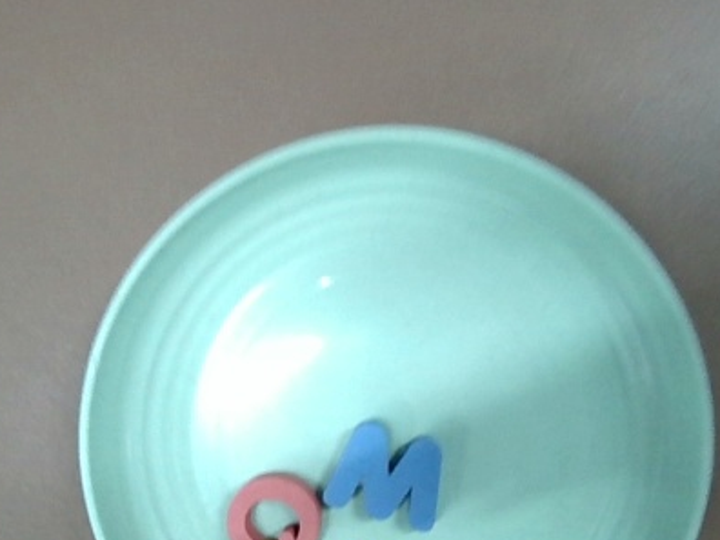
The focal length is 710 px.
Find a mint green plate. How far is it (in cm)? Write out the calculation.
Location: (420, 280)
Endpoints: (93, 351), (711, 449)
Size in pixels = √((711 - 93)² + (449 - 351)²) = 626 px
True size ≈ 19.6 cm
Depth = focal length × true size / size in pixels = 710 × 19.6 / 626 = 22.2 cm
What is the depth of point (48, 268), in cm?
24.5
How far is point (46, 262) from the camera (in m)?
0.245
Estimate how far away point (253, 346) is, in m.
0.240
